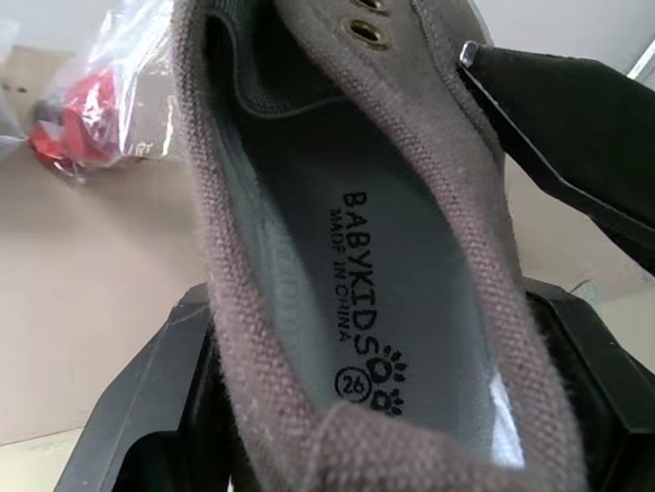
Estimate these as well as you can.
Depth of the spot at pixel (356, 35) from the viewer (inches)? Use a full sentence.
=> Along the camera's viewing axis, the spot at pixel (356, 35) is 3.5 in out.
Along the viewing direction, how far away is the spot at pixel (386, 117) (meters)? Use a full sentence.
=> Seen from the camera, the spot at pixel (386, 117) lies at a depth of 0.081 m.
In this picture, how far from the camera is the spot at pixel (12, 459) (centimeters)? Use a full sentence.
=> From where the picture was taken, the spot at pixel (12, 459) is about 20.3 cm away.
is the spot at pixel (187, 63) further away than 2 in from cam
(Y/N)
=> Y.
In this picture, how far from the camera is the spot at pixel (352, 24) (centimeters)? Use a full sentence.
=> Along the camera's viewing axis, the spot at pixel (352, 24) is 9.1 cm out.
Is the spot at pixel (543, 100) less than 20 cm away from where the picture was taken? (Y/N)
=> Y.
